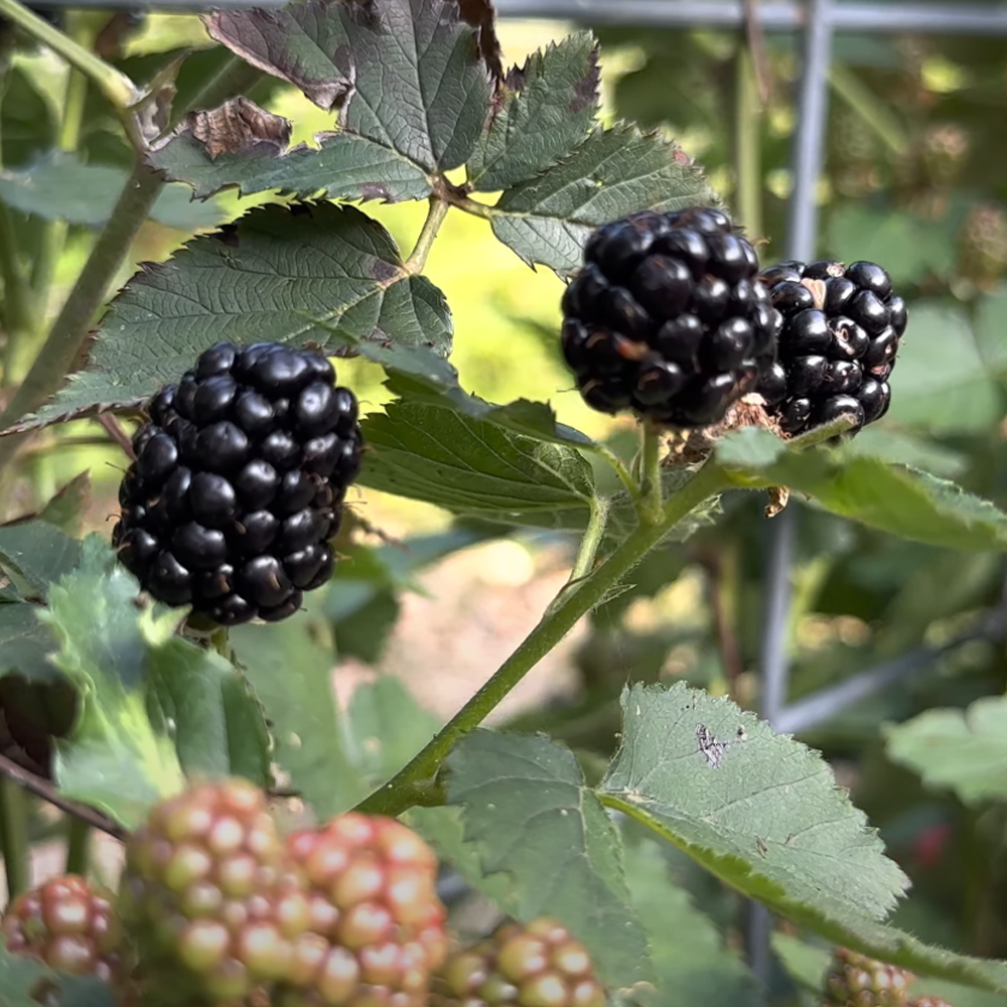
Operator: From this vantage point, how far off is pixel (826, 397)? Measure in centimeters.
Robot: About 17.2 centimeters.
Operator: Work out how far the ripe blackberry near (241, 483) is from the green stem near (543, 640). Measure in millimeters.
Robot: About 32 millimeters.
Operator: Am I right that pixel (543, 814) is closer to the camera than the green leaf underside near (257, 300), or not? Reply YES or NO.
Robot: YES.
